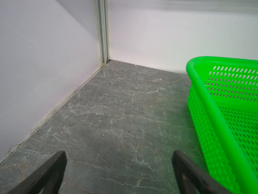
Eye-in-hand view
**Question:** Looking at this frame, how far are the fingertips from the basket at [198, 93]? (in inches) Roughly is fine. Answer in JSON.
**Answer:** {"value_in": 6}

